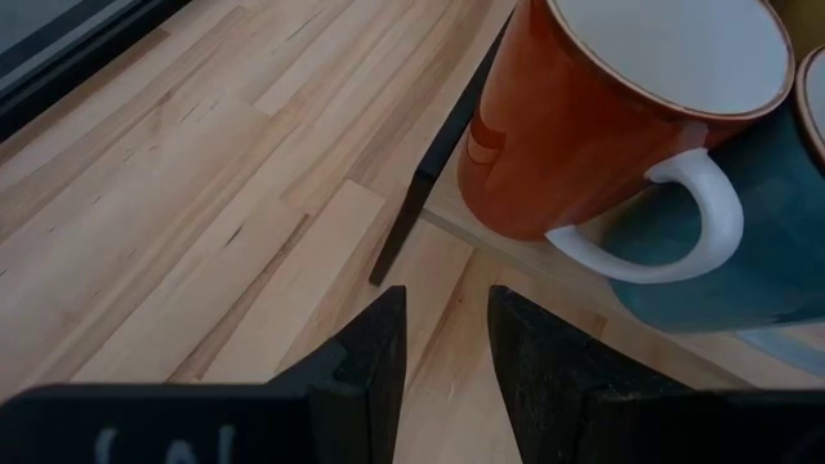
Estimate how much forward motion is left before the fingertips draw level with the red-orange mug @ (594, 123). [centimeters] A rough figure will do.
Roughly 4 cm ahead of the tips.

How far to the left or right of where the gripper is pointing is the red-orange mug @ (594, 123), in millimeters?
46 mm to the right, roughly.

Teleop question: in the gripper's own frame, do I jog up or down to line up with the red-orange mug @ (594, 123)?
Move the gripper up.

